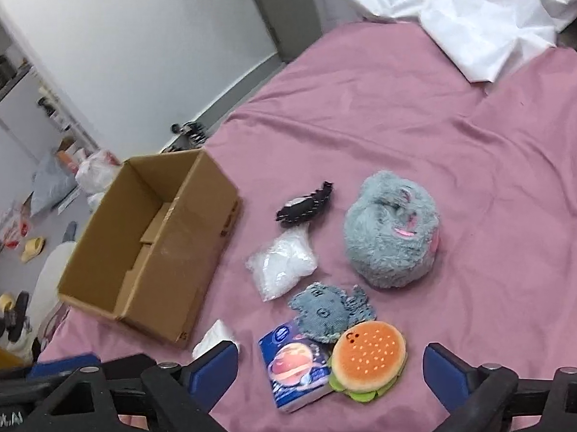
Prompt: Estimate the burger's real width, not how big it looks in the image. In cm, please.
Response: 5.0

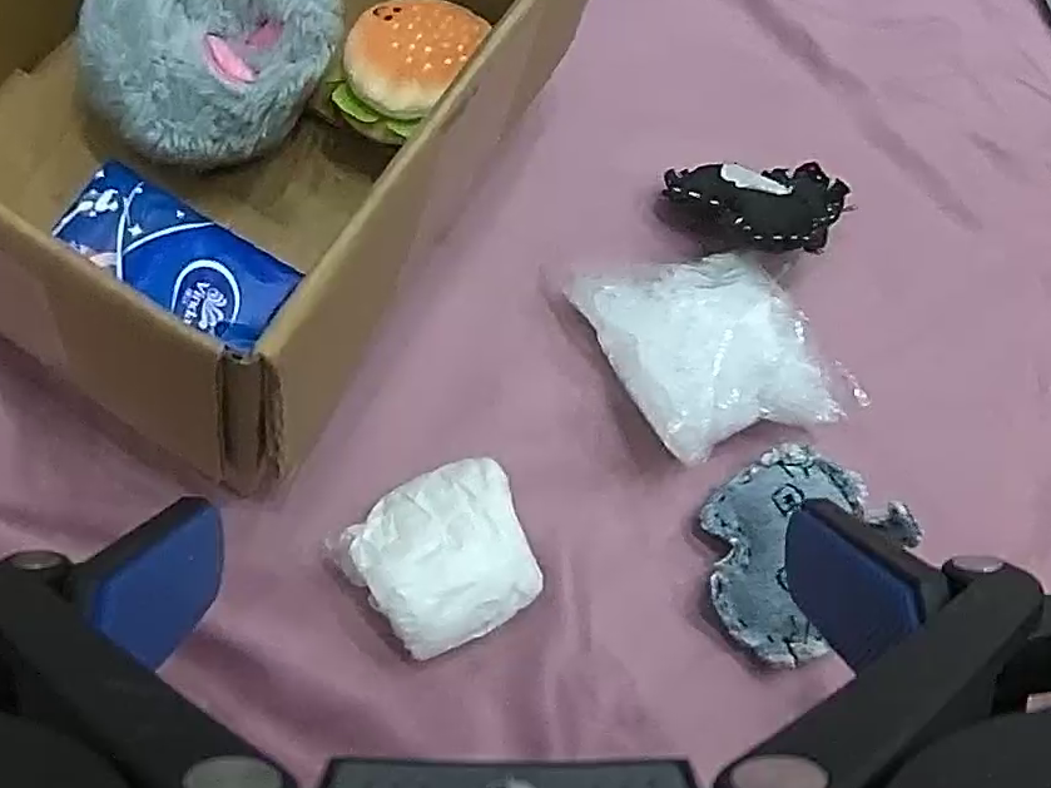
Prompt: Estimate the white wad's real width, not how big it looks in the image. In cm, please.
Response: 4.3

